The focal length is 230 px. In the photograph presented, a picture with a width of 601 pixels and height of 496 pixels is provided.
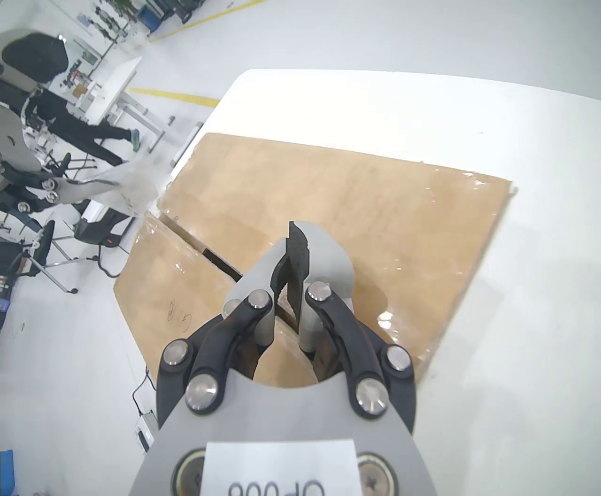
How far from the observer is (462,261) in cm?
10.3

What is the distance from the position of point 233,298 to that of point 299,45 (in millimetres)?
2183

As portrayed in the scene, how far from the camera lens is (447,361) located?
0.705 feet

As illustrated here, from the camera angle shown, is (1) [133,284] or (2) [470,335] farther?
(1) [133,284]

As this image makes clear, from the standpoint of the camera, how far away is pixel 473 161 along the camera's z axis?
259 millimetres

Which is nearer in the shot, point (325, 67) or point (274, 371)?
point (274, 371)

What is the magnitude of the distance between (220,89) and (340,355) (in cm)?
250.9

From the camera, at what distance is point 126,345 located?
1.50 metres

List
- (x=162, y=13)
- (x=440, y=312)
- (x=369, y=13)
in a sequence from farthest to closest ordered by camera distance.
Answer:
(x=162, y=13) > (x=369, y=13) > (x=440, y=312)

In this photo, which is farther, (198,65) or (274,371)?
(198,65)

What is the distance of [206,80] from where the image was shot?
2.28 meters

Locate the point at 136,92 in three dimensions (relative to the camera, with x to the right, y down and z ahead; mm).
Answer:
(-2511, -2371, 3508)

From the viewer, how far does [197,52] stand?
9.076 feet

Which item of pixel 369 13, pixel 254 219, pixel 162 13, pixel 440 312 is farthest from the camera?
pixel 162 13

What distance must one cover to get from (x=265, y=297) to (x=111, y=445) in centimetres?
207.1

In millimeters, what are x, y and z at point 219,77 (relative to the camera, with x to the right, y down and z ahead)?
(-699, -1577, 2143)

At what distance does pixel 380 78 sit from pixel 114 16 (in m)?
7.13

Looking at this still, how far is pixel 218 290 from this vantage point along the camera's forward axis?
17.3 centimetres

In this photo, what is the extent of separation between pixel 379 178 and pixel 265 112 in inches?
18.70

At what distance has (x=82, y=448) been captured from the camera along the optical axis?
1408 mm

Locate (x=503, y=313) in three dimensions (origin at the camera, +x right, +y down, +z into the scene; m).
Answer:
(0.208, 0.073, 0.203)

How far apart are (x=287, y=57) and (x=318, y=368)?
2156 millimetres

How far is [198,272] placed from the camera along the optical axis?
19.0 cm
